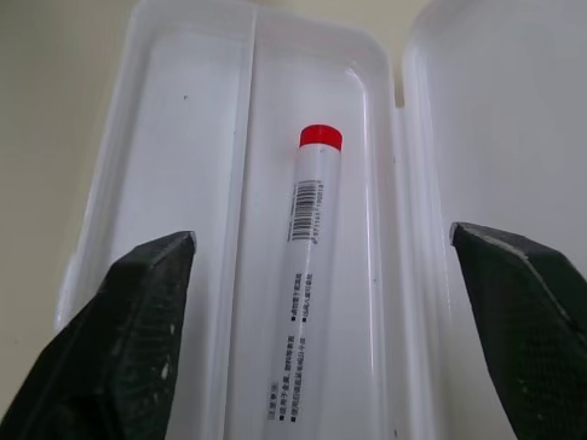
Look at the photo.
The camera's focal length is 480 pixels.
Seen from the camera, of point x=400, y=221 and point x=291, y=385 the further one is point x=400, y=221.
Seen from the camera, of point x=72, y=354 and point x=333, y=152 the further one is point x=333, y=152.
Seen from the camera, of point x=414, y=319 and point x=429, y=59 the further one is point x=429, y=59.
